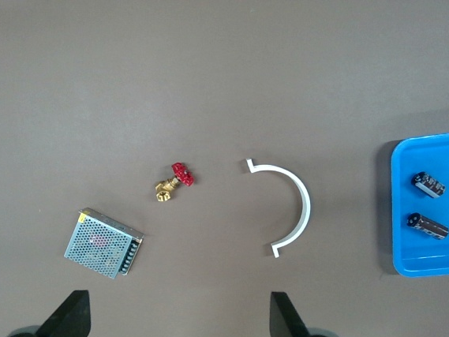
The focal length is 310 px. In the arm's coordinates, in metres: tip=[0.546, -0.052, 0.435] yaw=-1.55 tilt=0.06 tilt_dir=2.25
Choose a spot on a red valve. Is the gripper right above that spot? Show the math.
Red valve: pixel (175, 181)
Spot straight below the gripper: (205, 195)
Error right in the picture ≈ -0.054 m
Error up in the picture ≈ 0.033 m
Picture right, in the arm's axes = (cos(yaw), sin(yaw)) = (cos(-1.55), sin(-1.55)) = (0.021, -1.000)
Picture up, in the arm's axes = (-sin(yaw), cos(yaw)) = (1.000, 0.021)
Move = error right × picture right + error up × picture up = -0.054 × (0.021, -1.000) + 0.033 × (1.000, 0.021) = (0.032, 0.055) m
New position = tip + move = (0.546, -0.052) + (0.032, 0.055) = (0.578, 0.003) m
Length of the move = √(0.032² + 0.055²) = 0.064 m
Lined up (within 0.02 m)? 0.064 ≥ 0.02, so no
